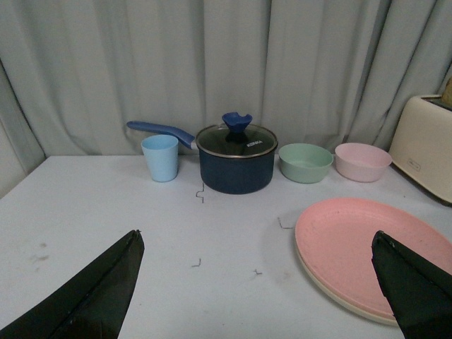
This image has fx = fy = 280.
1. how far left-right is the pink plate at (336, 229) relative to the hand
[a] 0.174 m right
[b] 0.174 m left
[a]
2. How far is the pink plate at (336, 229) in front of your fingers, counting only the direction they point?
[a] 0.045 m
[b] 0.082 m
[c] 0.276 m
[d] 0.151 m
[c]
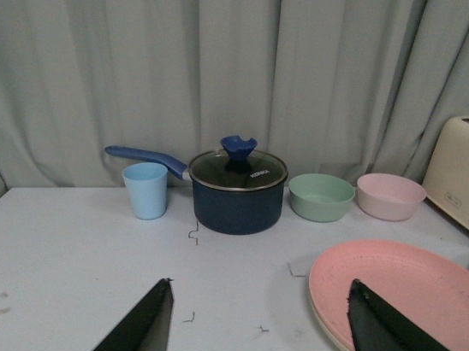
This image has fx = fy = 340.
3. how far left-right is the pink plate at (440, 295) relative to the hand
[a] 0.270 m right
[b] 0.270 m left
[a]
4. How far is the pink plate in front of your fingers, counting only the direction they point?
[a] 0.512 m
[b] 0.242 m
[c] 0.352 m
[d] 0.166 m
[b]
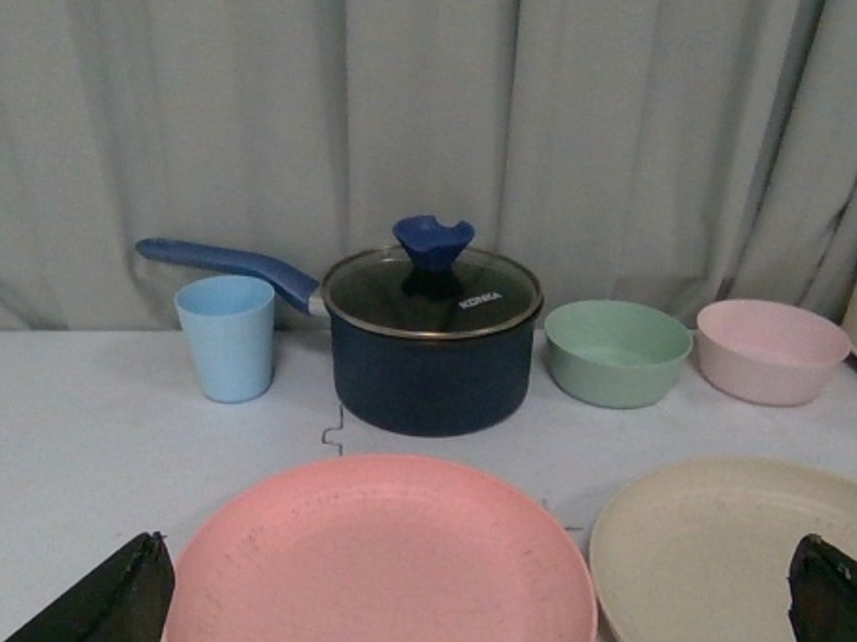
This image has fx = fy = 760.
5. how far left-right is the beige plate at (694, 545) relative to the hand
[a] 0.173 m right
[b] 0.173 m left
[a]
6. How far is the beige plate at (694, 545) in front of your fingers, counting only the direction they point?
[a] 0.270 m
[b] 0.140 m
[c] 0.523 m
[a]
